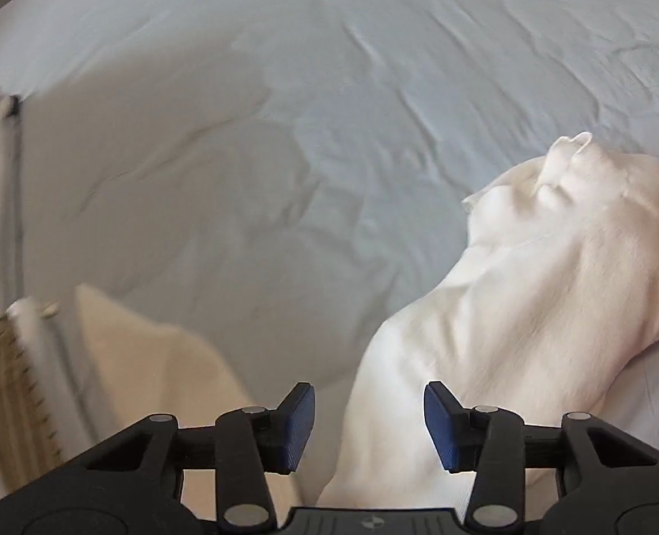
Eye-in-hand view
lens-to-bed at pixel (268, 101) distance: 395 mm.
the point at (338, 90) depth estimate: 394 mm.
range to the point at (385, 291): 306 mm.
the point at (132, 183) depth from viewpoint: 369 mm.
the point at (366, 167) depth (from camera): 352 mm.
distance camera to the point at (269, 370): 289 mm.
